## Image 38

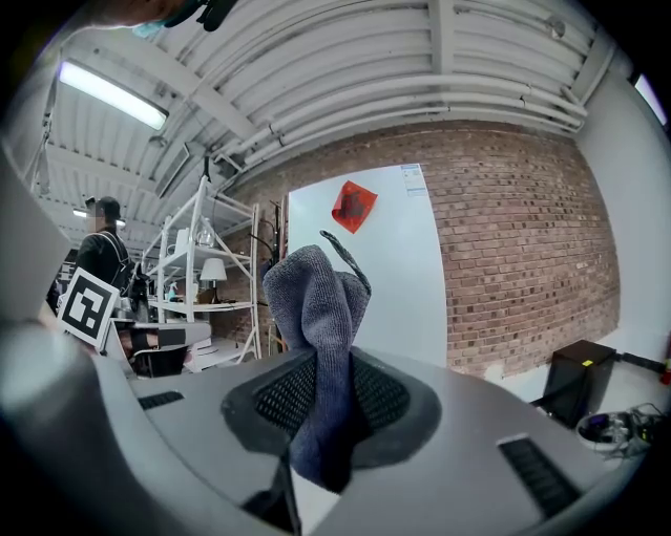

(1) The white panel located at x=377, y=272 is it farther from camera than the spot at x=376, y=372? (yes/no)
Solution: Yes.
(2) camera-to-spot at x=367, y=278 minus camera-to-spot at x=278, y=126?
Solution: -22.6 inches.
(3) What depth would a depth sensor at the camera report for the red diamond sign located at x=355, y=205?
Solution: 20.0 inches.
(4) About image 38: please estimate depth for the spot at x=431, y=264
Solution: 16.9 inches.
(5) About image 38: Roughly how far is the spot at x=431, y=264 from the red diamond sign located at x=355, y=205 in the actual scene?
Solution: 11.9 inches.
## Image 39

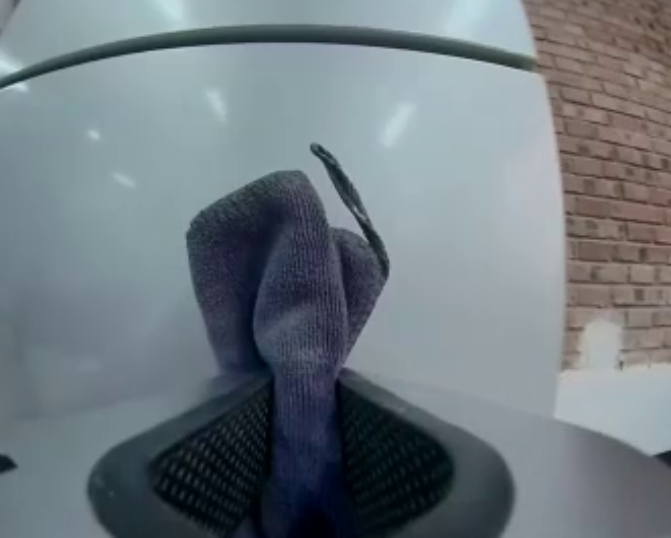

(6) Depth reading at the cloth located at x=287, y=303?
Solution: 4.1 inches.
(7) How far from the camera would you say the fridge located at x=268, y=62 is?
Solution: 5.6 inches.
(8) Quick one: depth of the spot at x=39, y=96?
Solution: 5.7 inches.
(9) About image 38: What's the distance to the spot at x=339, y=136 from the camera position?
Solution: 51.0 inches.
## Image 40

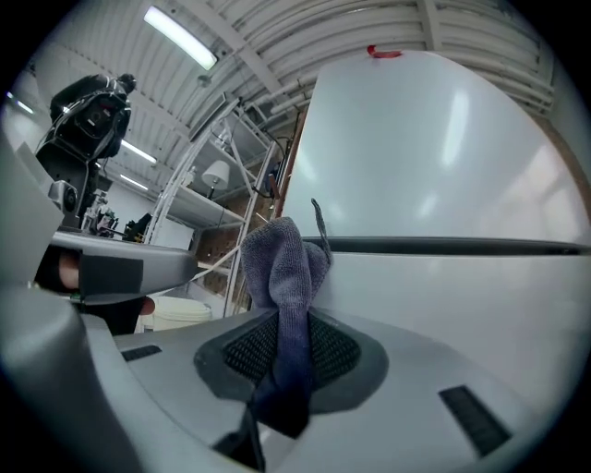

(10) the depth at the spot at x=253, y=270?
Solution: 4.4 inches.
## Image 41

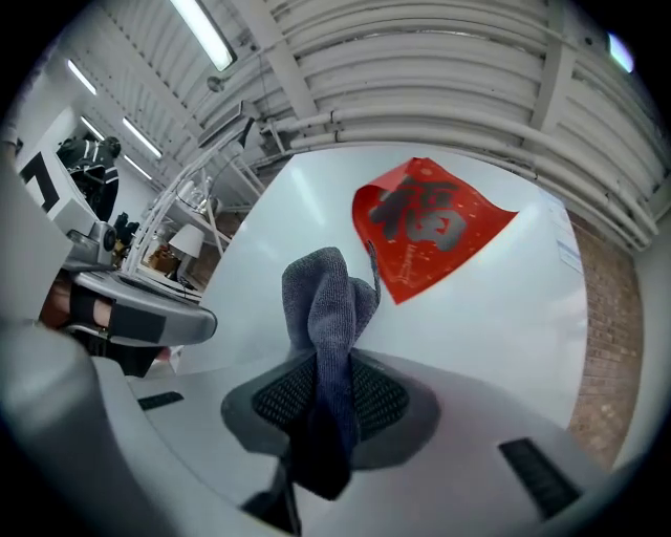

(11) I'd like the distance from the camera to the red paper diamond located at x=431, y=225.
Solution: 5.3 inches.
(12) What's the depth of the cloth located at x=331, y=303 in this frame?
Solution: 4.0 inches.
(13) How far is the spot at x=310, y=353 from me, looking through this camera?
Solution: 3.7 inches.
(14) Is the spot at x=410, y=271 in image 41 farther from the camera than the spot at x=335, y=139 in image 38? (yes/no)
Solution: No.
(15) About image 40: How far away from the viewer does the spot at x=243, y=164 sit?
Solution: 61.6 inches.
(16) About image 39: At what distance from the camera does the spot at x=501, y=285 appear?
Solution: 5.5 inches.
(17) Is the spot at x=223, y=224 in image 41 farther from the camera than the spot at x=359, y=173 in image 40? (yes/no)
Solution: Yes.
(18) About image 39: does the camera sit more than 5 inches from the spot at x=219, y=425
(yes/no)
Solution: No.
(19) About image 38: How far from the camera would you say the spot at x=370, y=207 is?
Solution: 19.2 inches.
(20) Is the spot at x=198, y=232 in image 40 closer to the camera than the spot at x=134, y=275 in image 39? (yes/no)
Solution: No.
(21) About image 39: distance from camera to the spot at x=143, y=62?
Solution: 5.7 inches.
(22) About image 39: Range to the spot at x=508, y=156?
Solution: 5.6 inches.
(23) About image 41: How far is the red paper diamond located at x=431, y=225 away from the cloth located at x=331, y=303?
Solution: 4.6 inches.
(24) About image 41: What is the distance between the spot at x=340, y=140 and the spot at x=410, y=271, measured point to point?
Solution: 54.2 inches.
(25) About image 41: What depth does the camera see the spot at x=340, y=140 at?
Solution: 40.9 inches.
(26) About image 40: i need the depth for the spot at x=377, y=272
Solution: 3.7 inches.
